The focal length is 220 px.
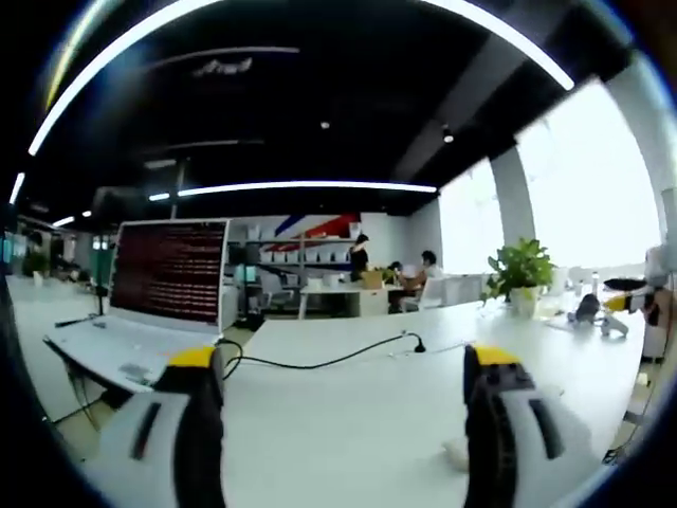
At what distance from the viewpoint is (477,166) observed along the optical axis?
2944mm

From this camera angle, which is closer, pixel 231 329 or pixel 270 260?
pixel 231 329

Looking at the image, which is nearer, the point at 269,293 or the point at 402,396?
the point at 402,396

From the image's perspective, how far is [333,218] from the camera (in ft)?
17.823

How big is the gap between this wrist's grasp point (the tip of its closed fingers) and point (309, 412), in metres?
0.290

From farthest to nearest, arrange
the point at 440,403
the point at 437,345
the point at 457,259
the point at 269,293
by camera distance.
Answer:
1. the point at 269,293
2. the point at 457,259
3. the point at 437,345
4. the point at 440,403

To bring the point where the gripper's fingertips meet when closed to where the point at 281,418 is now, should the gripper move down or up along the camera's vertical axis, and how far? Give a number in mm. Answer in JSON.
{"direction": "down", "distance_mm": 222}

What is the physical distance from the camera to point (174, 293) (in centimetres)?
34.6

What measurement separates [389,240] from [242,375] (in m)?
5.205

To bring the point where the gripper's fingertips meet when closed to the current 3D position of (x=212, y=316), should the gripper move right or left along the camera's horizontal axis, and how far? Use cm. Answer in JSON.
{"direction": "left", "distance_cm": 25.3}

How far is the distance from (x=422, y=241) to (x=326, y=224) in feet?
7.742

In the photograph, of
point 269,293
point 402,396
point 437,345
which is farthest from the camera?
point 269,293

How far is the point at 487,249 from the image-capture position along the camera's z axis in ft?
9.629

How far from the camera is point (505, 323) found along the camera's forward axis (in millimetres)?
703

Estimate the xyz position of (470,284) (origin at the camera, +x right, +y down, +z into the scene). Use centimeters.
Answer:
(157.1, 41.8, 245.1)

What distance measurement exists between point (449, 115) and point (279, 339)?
291.6 centimetres

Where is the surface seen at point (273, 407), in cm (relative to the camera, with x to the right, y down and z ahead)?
(-12.6, 27.6, 30.2)

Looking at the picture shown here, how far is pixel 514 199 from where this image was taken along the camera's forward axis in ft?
7.407

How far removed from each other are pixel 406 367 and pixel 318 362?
0.753ft

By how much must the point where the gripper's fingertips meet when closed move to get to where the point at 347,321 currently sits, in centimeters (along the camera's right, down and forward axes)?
(1.3, 29.4, 92.4)

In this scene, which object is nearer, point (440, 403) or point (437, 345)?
point (440, 403)

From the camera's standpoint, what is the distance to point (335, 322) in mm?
1038

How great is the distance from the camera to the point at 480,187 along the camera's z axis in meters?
3.001

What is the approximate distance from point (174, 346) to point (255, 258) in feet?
12.180

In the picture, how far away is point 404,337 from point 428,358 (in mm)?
215

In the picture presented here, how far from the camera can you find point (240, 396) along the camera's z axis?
0.322 m

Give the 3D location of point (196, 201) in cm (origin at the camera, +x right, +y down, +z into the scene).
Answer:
(-361.9, -119.5, 438.6)
